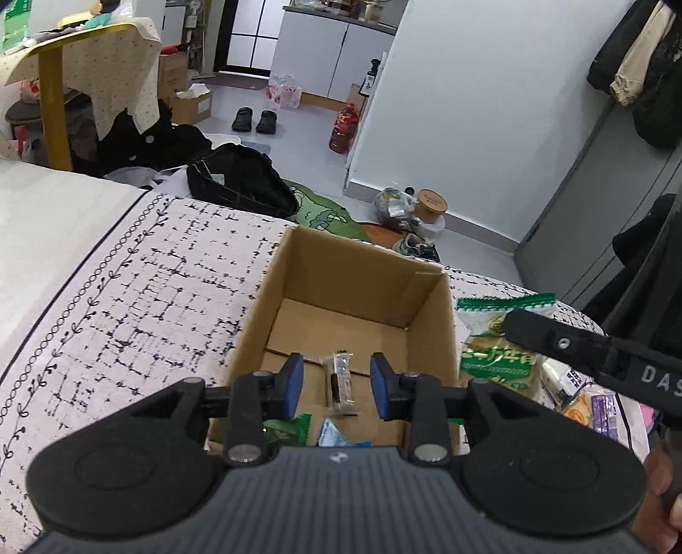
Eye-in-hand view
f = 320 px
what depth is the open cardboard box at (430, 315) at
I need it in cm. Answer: 29.1 centimetres.
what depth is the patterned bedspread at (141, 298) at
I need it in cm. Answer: 29.5 centimetres.
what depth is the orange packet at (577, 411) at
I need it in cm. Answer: 28.9 centimetres.
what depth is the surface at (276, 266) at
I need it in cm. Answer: 25.8 centimetres.
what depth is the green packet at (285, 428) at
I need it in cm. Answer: 21.6 centimetres.
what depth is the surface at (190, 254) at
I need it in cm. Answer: 35.3 centimetres.
